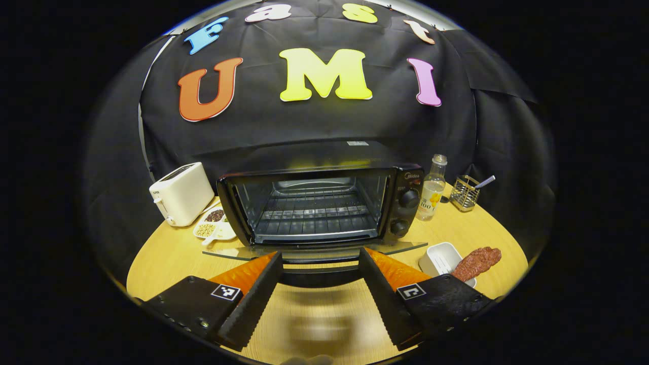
Say the depth of the oven at (324, 203). Give it in mm. -> The camera is 394 mm from the oven at (324, 203).
Pixel (339, 278) to the door handle at (319, 276), how far? Give it in mm. -> ~20 mm
How far apart, point to point, are the oven at (324, 203) and pixel (353, 84)? Give it in mm. -> roughly 482 mm
Tell me how far into the scene pixel (433, 114) sits, measured from the camera. Give it in mm. -> Approximately 531 mm.
Compare the depth of the door handle at (319, 276) and pixel (454, 141); which is closer to the camera? -> Closer: the door handle at (319, 276)
Compute the depth of pixel (365, 198) in camera coordinates. Give it in mm. -> Depth: 358 mm.
So how far away from us is pixel (272, 172) in this picture? Give it in mm. -> The camera is 213 mm from pixel (272, 172).
Which is the more faraway one, pixel (307, 130) or pixel (339, 278)? -> Pixel (307, 130) lies farther out.
